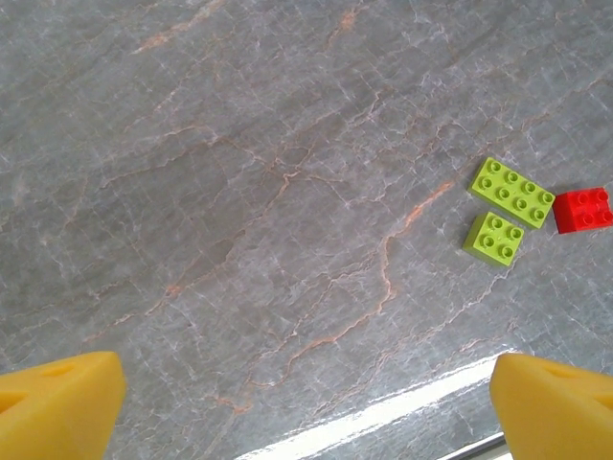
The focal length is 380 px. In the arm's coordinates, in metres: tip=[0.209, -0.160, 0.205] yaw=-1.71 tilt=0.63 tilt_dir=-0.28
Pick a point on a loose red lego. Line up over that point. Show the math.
Loose red lego: at (582, 209)
Spot straight below the gripper: (284, 320)
Offset right in the picture ≈ 0.234 m
Offset up in the picture ≈ 0.082 m
Picture right, in the arm's axes = (cos(yaw), sin(yaw)) = (cos(-1.71), sin(-1.71)) = (-0.139, -0.990)
Picture up, in the arm's axes = (-sin(yaw), cos(yaw)) = (0.990, -0.139)
Move = offset right × picture right + offset up × picture up = 0.234 × (-0.139, -0.990) + 0.082 × (0.990, -0.139) = (0.049, -0.243) m
New position = tip + move = (0.209, -0.160) + (0.049, -0.243) = (0.258, -0.403) m
Length of the move = √(0.049² + (-0.243)²) = 0.248 m
Lined up before the move (within 0.02 m)? 0.248 ≥ 0.02, so no
